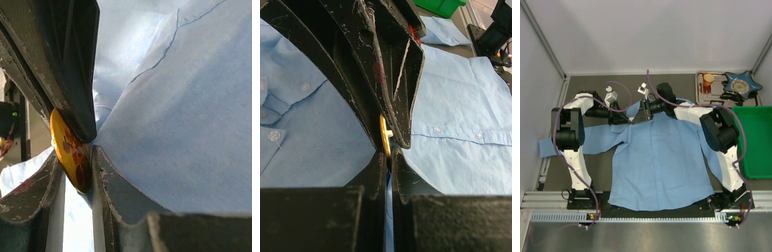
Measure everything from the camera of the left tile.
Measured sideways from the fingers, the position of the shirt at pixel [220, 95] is 9.9 cm to the right.
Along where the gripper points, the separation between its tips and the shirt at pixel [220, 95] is 6.1 cm.
